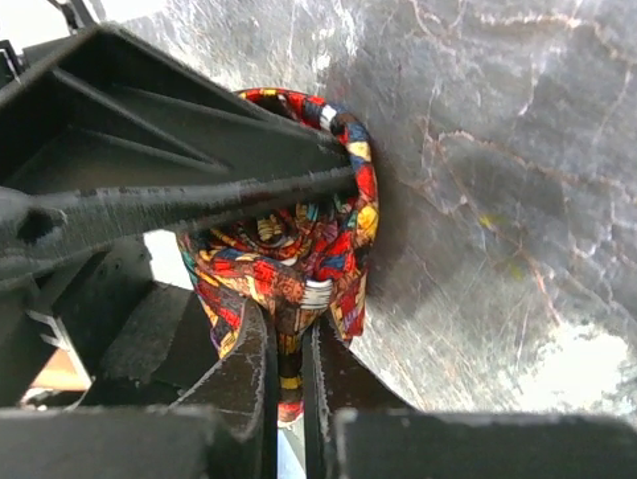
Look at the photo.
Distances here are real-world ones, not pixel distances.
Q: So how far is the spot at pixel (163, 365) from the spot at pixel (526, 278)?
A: 5.3 inches.
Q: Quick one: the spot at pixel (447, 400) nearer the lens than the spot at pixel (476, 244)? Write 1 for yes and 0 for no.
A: 0
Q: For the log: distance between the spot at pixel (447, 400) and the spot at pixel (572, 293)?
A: 3.0 inches.
